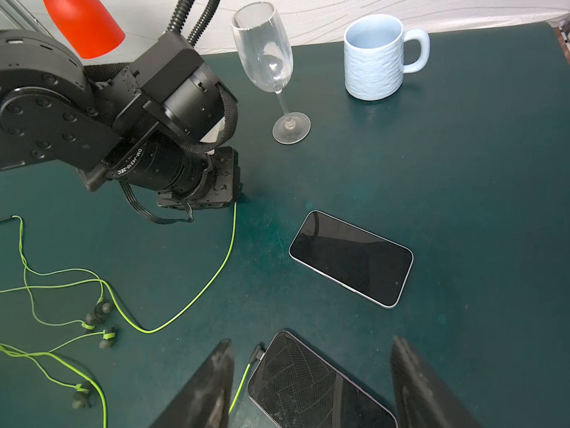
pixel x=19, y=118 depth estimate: 7 in
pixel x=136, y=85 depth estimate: 8 in
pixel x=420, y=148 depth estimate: 15 in
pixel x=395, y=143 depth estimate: 16 in
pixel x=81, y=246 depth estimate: 18 in
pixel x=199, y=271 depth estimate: 15 in
